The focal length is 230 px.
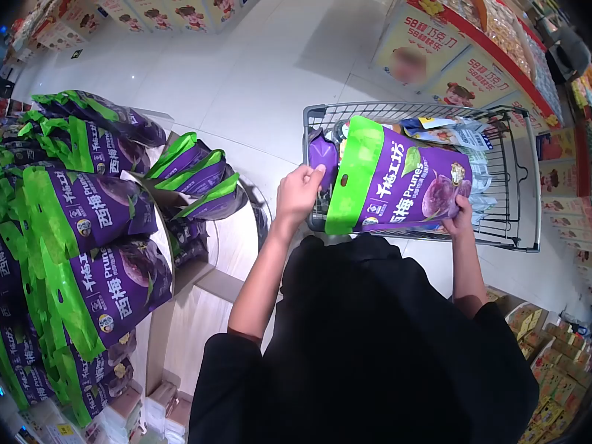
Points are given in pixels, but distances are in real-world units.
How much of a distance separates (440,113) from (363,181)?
1.745 ft

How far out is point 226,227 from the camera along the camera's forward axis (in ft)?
2.567

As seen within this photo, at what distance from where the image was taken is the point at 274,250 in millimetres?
384

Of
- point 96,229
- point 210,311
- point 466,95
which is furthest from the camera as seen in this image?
point 466,95

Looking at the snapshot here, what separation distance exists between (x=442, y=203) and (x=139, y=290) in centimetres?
58.1

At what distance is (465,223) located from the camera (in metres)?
0.377

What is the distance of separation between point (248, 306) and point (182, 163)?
1.424ft

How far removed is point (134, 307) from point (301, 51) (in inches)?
63.34

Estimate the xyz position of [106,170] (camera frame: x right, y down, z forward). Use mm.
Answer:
(-440, -124, 385)

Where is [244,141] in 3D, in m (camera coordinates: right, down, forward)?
(-0.305, -0.481, 1.267)

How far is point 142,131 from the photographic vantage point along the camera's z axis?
1.460ft

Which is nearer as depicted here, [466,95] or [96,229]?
[96,229]

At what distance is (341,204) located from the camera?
1.210 feet

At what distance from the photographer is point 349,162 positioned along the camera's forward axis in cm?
32.7

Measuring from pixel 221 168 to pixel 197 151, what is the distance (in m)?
0.089

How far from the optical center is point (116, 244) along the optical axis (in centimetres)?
30.8

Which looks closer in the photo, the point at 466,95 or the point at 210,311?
the point at 210,311

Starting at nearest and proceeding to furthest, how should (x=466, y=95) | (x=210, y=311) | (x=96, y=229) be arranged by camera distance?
(x=96, y=229) < (x=210, y=311) < (x=466, y=95)

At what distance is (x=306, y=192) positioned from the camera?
1.270 feet

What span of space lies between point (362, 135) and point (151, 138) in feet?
1.783

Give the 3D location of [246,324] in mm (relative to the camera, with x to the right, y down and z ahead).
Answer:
(-86, 179, 361)

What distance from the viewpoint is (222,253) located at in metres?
0.785
